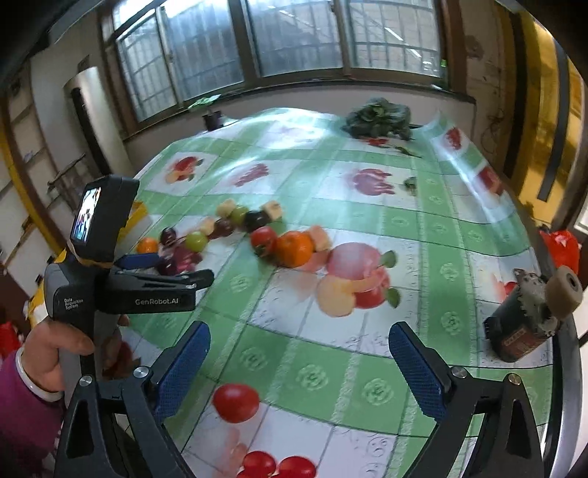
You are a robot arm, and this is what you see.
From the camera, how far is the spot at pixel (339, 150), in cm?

I'd estimate 38.7 centimetres.

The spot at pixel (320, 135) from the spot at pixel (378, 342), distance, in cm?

My estimate is 45.1 centimetres.

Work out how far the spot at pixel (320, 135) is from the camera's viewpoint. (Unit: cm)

Close to 45.1 centimetres.

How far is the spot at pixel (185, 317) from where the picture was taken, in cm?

Close to 19.3 centimetres.

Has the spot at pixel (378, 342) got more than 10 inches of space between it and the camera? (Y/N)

N

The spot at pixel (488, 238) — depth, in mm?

That's 215 millimetres.

